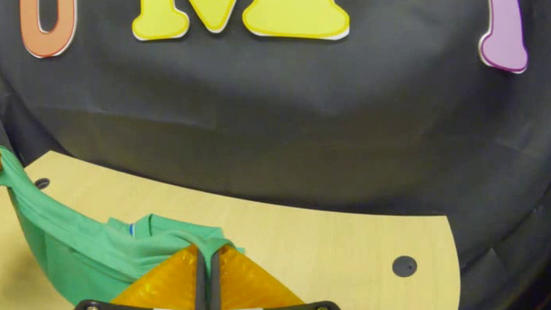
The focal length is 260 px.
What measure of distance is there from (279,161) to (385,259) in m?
0.287

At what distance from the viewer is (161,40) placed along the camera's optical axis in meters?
0.347

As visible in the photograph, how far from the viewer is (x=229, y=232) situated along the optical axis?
0.425 meters

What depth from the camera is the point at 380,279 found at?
0.347 metres

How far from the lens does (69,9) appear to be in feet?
1.011

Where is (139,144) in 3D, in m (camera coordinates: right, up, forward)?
(-0.285, 0.022, 0.476)

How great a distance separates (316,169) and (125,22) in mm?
454

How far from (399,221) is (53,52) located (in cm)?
88.1

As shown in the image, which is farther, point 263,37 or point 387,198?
point 387,198

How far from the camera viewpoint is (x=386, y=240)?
42.2cm

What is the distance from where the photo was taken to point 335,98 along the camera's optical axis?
0.363 meters

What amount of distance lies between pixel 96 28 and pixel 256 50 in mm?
324

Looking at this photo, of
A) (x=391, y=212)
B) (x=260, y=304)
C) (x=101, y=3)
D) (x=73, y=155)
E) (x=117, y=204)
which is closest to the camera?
(x=260, y=304)

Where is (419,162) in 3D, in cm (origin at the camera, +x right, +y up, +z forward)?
(26.5, -2.2, 40.3)

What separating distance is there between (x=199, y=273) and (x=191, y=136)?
1.235 ft

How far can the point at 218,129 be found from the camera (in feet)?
1.398

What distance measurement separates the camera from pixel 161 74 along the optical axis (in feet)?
1.246

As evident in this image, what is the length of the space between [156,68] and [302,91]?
25.1 cm

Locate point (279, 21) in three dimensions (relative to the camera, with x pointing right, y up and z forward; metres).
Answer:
(0.017, 0.211, 0.314)

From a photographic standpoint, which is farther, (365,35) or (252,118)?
(252,118)

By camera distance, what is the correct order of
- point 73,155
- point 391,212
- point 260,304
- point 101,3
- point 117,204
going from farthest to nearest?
1. point 73,155
2. point 391,212
3. point 117,204
4. point 101,3
5. point 260,304

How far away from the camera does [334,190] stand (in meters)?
0.470

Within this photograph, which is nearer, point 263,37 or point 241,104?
point 263,37
